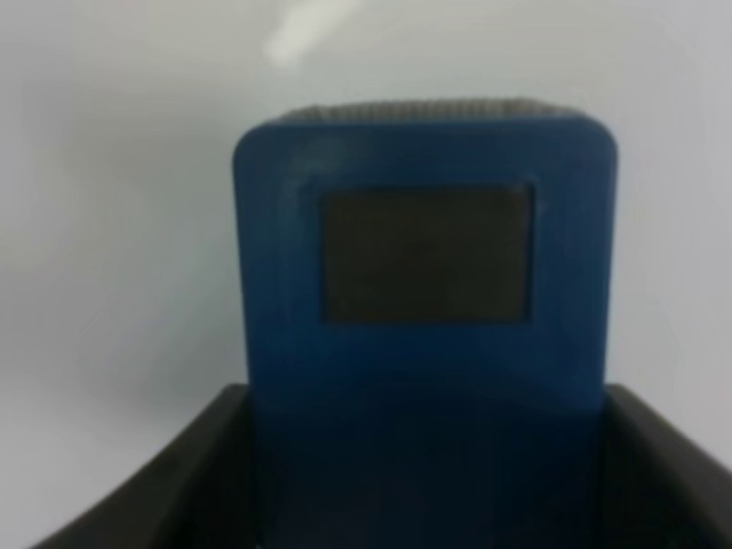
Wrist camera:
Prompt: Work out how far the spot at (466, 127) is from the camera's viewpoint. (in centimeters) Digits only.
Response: 9.1

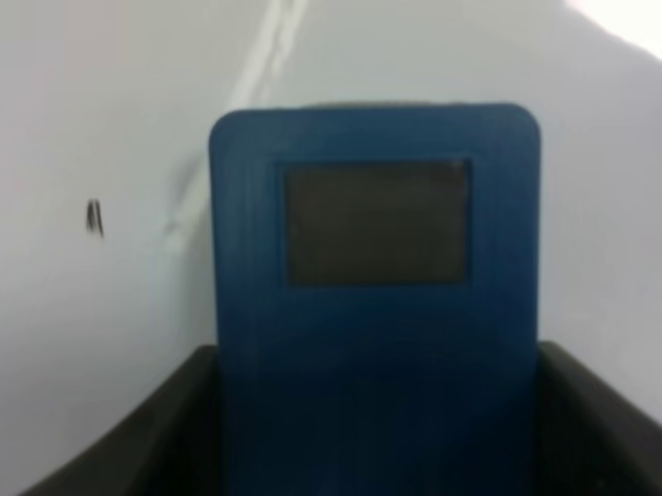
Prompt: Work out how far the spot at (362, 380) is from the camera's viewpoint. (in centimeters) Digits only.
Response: 9.8

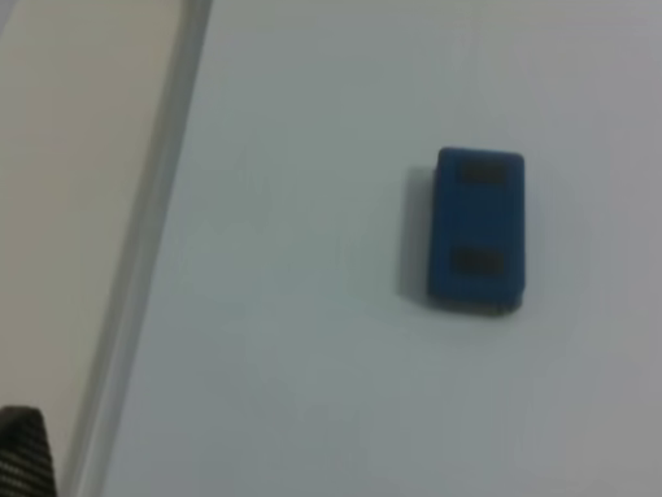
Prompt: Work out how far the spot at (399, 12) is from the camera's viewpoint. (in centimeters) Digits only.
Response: 59.3

